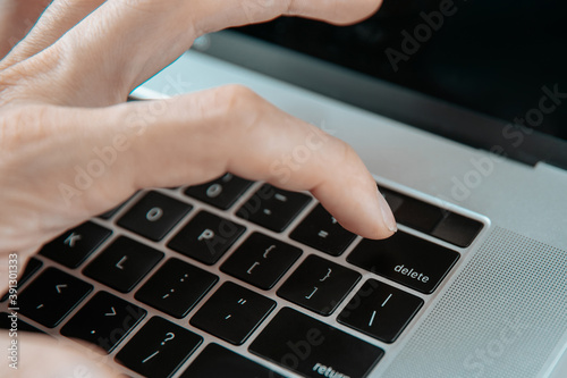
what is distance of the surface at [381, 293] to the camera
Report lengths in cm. around 27 cm
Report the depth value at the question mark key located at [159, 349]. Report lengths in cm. around 26 cm
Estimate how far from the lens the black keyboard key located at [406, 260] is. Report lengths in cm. around 27 cm
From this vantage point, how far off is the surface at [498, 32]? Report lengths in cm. around 30 cm
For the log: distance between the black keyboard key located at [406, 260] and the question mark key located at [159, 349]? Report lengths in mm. around 70 mm
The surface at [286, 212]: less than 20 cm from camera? nope
